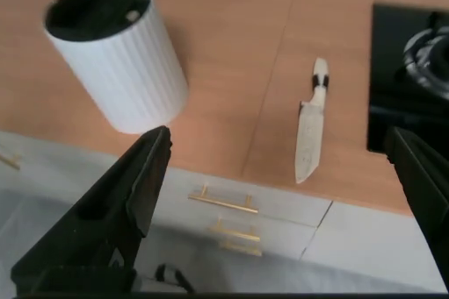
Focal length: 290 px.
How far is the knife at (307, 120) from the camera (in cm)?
51.7
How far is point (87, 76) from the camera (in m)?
0.380
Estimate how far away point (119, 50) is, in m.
0.360
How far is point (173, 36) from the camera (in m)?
0.638
